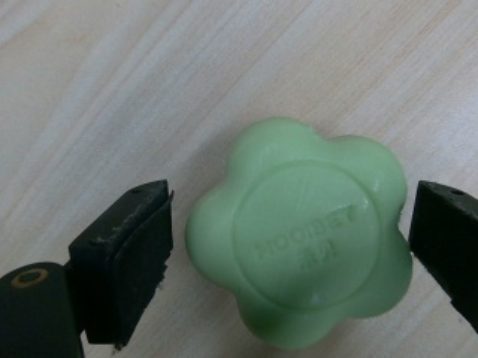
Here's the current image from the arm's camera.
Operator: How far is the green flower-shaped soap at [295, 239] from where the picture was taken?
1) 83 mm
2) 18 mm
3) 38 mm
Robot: 1
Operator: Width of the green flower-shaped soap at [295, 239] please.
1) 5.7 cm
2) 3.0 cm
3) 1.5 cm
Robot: 1
